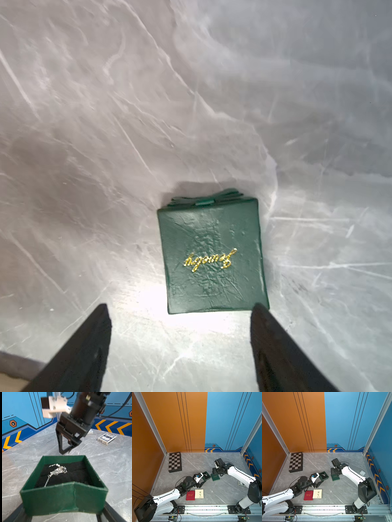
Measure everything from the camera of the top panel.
Could you estimate how far the lid located at (212, 260) is from the camera? Roughly is fine. Approximately 0.19 m
In this picture, the lid located at (212, 260) is left of the gripper or right? Right
